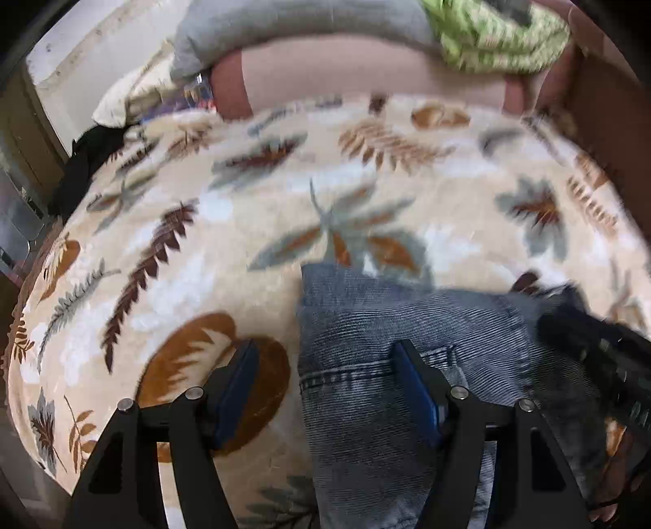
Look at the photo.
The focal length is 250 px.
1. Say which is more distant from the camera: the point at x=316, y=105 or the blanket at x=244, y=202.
point at x=316, y=105
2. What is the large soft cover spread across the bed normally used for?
Keeping someone warm in bed
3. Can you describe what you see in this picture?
A folded piece of blue denim lies on a cream cover with brown and grey leaves, with pillows or cushions behind it and black gripper parts in the foreground.
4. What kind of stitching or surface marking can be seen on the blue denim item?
Horizontal seam stitching and faded creases
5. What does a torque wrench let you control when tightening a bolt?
The amount of torque applied
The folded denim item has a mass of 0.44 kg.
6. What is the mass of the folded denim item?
The folded denim item has a mass of 0.44 kg.
